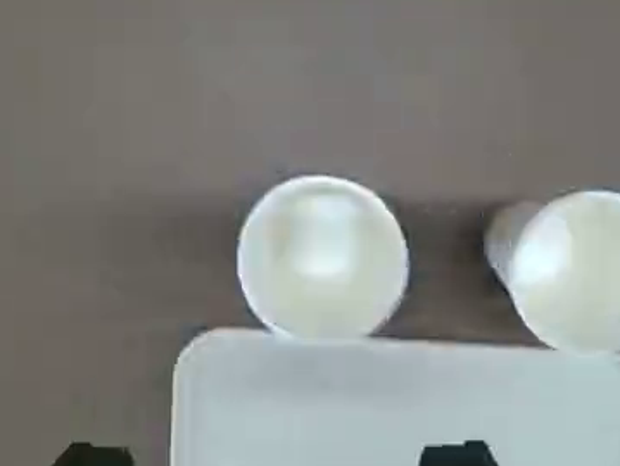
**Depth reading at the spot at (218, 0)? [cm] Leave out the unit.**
39.9

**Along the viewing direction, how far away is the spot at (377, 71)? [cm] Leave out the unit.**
40.2

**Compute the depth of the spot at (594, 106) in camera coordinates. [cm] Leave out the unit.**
40.2

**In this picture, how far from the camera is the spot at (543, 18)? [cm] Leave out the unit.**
39.7

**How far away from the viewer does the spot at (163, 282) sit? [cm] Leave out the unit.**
41.8

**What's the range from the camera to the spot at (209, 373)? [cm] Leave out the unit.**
42.1

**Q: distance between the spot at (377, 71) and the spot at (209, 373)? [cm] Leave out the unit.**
21.3

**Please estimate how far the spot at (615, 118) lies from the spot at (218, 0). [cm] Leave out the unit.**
25.0

